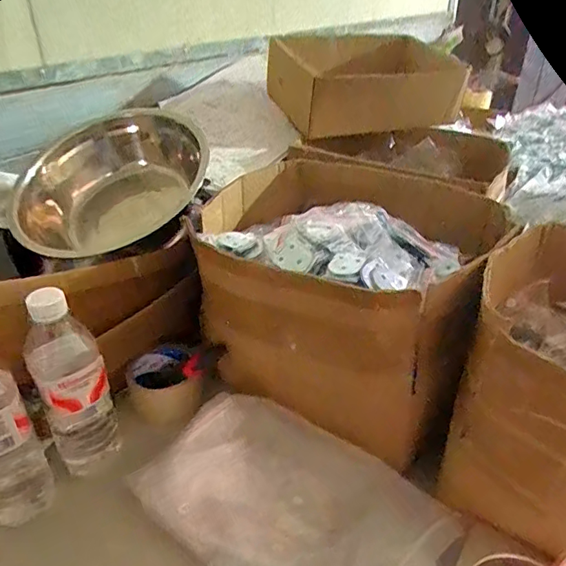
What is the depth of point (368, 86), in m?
0.769
